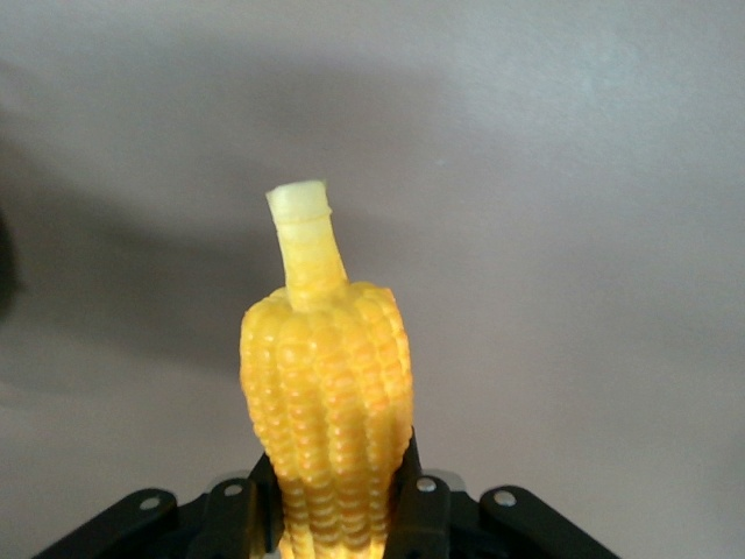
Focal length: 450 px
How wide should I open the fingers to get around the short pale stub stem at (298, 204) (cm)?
1.4

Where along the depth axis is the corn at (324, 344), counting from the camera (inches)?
4.3

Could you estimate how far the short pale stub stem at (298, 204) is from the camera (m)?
0.116

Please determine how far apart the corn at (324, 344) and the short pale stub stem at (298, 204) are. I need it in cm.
3.6

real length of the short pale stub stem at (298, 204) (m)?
0.032

